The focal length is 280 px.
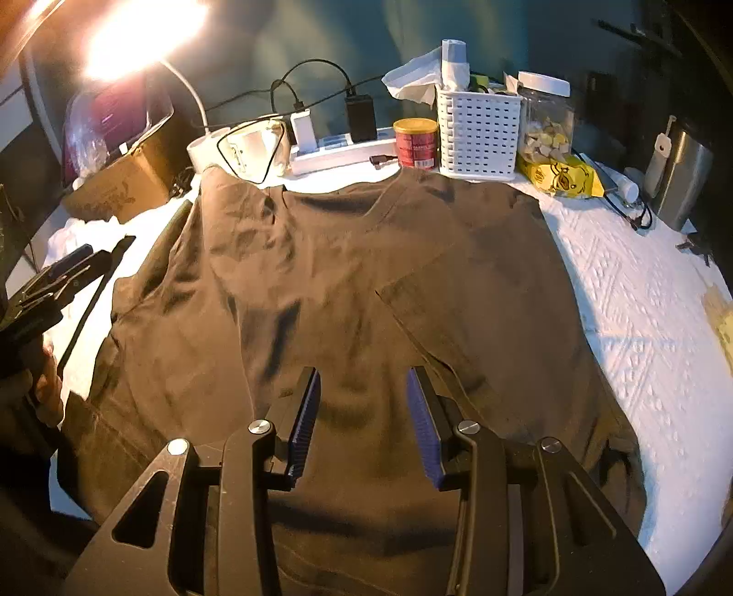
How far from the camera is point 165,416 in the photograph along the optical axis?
0.559 feet

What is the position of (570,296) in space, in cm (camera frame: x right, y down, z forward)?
(15.8, -0.2, 17.3)

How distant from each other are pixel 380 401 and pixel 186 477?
0.13 meters

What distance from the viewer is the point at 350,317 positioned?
0.681 feet

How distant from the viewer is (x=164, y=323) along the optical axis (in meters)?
0.23

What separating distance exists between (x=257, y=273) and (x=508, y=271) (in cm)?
20.8

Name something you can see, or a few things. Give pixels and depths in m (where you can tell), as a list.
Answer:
- white basket [477, 133]: 0.263 m
- white-covered table [641, 321]
- brown T-shirt [348, 275]: 0.234 m

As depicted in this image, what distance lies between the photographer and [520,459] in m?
0.06

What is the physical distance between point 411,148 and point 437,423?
33.0 cm

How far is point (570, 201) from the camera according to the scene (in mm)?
264

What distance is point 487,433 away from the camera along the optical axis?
7.1 cm

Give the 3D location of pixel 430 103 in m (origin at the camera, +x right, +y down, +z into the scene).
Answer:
(0.089, -0.256, 0.298)

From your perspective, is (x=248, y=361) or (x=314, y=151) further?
(x=314, y=151)

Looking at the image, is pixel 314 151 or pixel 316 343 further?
pixel 314 151

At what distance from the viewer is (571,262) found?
211mm

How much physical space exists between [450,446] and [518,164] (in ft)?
1.24

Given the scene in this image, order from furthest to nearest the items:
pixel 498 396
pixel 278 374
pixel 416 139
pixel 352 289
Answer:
pixel 416 139, pixel 352 289, pixel 278 374, pixel 498 396

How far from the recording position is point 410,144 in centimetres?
31.1
